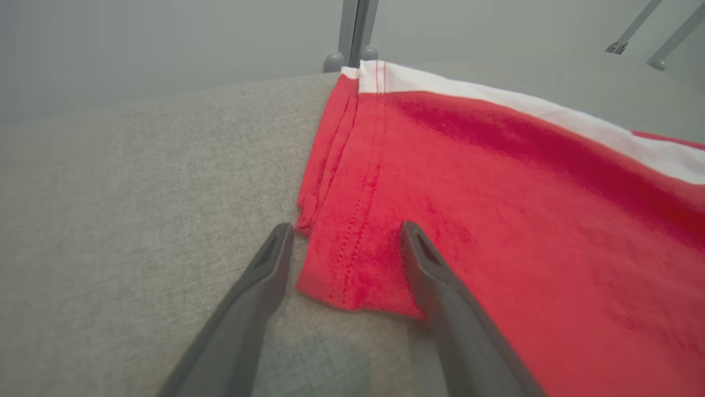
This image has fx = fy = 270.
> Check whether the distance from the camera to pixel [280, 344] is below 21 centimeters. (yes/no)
yes
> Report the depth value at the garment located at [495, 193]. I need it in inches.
approx. 5.1 inches
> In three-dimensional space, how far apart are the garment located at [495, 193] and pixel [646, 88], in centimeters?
approx. 34.8 centimeters
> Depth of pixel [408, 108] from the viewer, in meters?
approx. 0.159 meters
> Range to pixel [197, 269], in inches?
approx. 3.9 inches
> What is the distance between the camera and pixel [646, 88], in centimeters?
approx. 29.5 centimeters
